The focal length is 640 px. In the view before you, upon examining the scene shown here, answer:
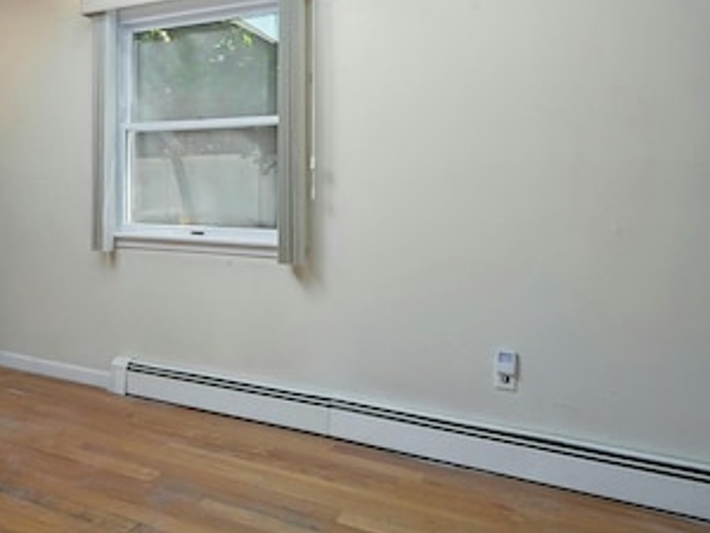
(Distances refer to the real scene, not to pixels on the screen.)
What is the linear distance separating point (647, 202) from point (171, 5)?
232 centimetres

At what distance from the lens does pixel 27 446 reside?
2591 mm

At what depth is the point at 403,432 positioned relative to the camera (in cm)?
291

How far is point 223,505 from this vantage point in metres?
2.32

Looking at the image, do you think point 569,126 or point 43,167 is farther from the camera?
point 43,167

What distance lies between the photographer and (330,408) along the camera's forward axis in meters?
3.00

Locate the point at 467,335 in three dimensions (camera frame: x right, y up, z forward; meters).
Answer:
(0.42, -0.28, 2.87)

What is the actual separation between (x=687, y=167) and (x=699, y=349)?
653 millimetres

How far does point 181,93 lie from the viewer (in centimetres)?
328

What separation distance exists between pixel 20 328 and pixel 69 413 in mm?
931

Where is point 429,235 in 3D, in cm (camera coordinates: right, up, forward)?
(28, 14, 288)

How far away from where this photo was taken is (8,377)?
11.3 ft

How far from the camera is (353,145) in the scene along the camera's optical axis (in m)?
2.93

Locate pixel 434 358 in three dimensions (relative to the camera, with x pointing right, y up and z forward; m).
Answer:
(0.30, -0.39, 2.92)

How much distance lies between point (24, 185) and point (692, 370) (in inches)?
133

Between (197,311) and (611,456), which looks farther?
(197,311)

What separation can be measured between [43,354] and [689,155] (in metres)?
3.30

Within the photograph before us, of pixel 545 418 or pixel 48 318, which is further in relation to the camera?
pixel 48 318

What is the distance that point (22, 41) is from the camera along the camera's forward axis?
3.43 metres

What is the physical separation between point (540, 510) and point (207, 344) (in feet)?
5.34

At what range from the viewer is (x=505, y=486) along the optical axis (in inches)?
107
